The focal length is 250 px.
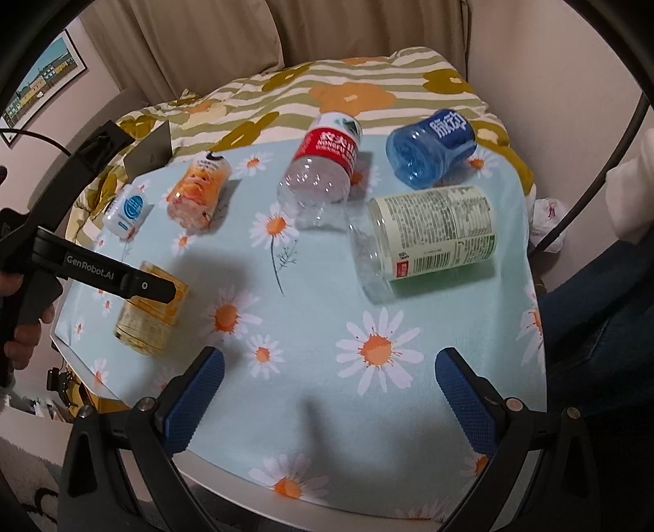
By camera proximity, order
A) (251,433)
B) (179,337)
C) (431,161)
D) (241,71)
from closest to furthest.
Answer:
(251,433)
(431,161)
(179,337)
(241,71)

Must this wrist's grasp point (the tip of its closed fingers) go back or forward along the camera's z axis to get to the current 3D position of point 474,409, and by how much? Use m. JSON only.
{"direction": "back", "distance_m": 0.058}

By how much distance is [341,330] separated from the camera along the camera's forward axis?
191 mm

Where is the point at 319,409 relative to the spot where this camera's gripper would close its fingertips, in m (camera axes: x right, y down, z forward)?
(-0.007, 0.060, 0.038)

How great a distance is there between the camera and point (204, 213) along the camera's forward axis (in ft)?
0.826

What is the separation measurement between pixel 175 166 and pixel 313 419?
471 millimetres

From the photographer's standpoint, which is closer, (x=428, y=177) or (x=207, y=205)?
(x=428, y=177)

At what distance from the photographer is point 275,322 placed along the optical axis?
20.6 centimetres

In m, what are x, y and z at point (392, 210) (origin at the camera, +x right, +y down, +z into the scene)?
(0.042, -0.044, 0.155)

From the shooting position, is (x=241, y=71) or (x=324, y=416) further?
(x=241, y=71)

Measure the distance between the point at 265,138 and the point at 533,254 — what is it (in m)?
0.743

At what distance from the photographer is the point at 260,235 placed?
25.0 cm

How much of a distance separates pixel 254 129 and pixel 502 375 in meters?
0.852

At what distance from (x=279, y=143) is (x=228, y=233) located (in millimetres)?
163

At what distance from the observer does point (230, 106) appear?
0.873 meters

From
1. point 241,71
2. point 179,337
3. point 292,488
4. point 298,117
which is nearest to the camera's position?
point 292,488

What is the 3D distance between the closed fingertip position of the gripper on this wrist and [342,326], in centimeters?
6.5

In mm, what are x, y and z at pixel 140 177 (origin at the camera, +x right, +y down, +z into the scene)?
(-418, -227, 414)

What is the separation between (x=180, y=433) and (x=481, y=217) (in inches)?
7.87

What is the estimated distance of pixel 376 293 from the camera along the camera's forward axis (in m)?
0.199

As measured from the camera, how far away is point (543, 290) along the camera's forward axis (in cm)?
52.0

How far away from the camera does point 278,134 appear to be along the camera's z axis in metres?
0.611

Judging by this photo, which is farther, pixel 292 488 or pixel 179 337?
pixel 179 337

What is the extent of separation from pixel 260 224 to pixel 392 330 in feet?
0.566

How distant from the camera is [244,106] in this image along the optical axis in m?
0.855

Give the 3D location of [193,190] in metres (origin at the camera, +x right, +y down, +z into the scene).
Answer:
(-0.147, -0.097, 0.235)

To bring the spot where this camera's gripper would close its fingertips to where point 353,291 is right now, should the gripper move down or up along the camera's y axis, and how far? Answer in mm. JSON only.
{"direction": "up", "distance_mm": 26}
